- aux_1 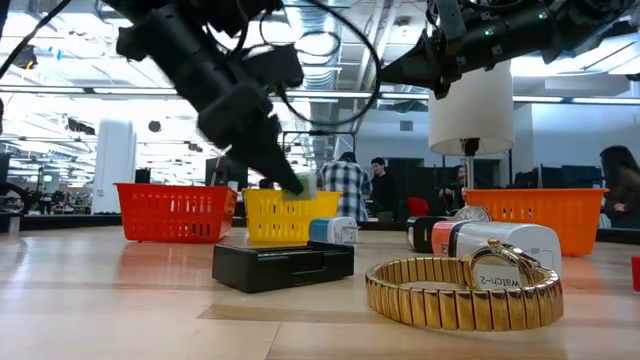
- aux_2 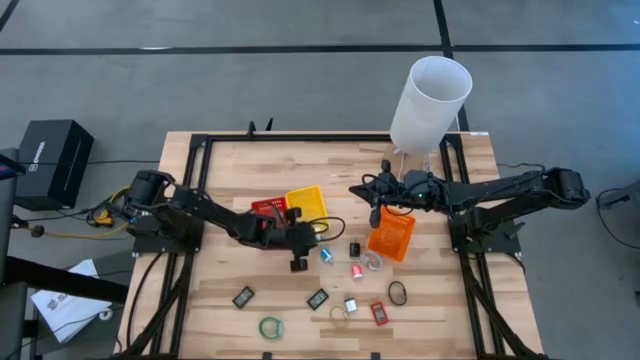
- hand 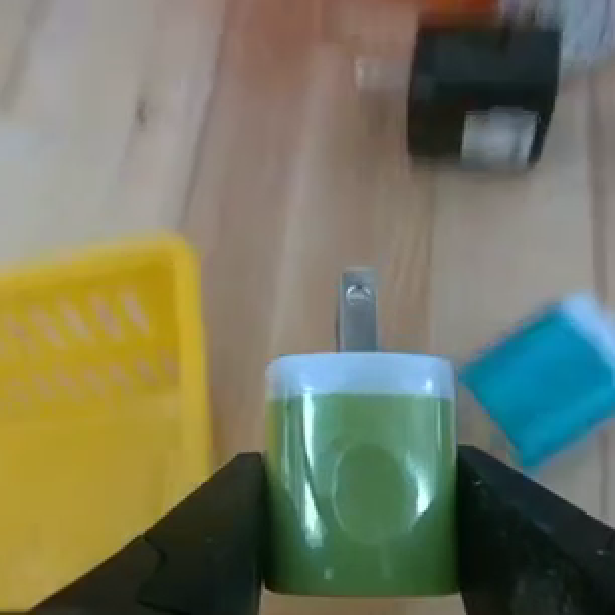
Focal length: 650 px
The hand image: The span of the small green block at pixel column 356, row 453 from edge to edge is 0.027 meters.
